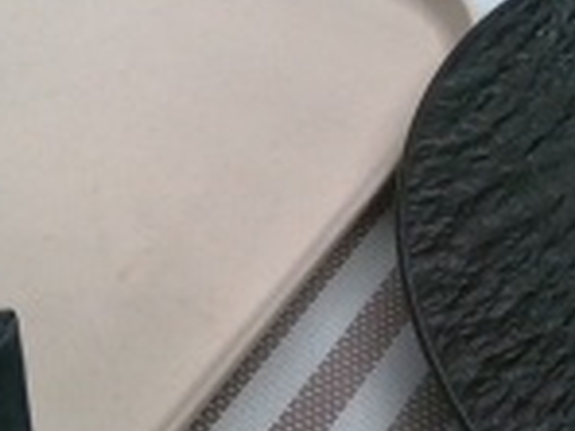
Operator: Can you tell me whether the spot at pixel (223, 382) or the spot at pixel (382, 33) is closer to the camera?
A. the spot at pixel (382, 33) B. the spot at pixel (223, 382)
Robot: B
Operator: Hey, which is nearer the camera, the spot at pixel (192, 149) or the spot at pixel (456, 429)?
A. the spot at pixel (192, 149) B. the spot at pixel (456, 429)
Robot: B
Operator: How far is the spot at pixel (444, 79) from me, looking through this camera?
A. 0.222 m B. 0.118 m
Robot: A
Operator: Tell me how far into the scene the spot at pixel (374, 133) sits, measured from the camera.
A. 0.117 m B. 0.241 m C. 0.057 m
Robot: B
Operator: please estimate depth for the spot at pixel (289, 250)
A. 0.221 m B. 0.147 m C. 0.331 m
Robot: A
